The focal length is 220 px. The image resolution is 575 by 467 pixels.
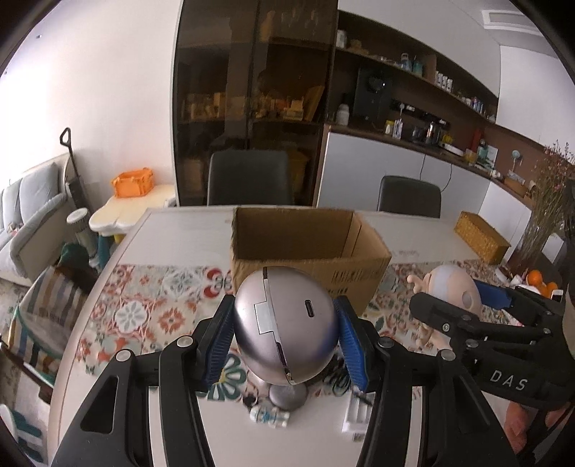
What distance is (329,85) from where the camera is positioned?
0.934 meters

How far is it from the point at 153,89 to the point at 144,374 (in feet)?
5.680

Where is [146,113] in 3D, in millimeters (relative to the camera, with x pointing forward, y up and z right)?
(1138, 932, -991)

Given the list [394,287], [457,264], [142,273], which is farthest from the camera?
[457,264]

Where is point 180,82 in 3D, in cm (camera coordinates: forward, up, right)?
(85.6, 87.6, -56.8)

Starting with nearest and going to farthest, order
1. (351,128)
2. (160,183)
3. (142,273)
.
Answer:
(142,273) < (351,128) < (160,183)

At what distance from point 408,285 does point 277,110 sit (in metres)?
1.127

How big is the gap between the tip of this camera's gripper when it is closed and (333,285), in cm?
19.2

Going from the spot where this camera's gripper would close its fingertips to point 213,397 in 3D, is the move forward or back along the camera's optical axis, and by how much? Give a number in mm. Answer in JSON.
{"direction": "forward", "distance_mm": 116}

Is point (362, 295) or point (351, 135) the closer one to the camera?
point (362, 295)

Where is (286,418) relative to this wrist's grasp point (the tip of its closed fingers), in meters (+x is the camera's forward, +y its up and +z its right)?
(0.092, -0.193, 0.002)

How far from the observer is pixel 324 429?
22.2 centimetres

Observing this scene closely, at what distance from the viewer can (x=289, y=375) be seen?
0.283 feet

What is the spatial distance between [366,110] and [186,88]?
113.3cm

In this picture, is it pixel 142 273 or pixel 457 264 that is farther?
pixel 457 264

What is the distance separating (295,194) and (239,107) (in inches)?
25.30

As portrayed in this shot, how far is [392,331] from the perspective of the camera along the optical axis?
0.365 metres

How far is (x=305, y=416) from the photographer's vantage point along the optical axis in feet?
0.783

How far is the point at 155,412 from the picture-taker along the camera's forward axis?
20.4cm

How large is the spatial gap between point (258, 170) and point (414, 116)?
4.405 ft

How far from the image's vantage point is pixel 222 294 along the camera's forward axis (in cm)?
41.1

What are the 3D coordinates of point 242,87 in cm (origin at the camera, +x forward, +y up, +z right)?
(94.0, 83.4, -22.9)

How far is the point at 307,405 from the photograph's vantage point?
0.828 feet

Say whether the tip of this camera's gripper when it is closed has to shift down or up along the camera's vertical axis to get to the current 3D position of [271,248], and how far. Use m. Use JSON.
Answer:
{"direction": "up", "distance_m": 0.027}

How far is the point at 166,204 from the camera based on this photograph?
3.952 feet

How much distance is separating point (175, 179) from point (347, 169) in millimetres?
983

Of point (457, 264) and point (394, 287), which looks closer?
point (394, 287)
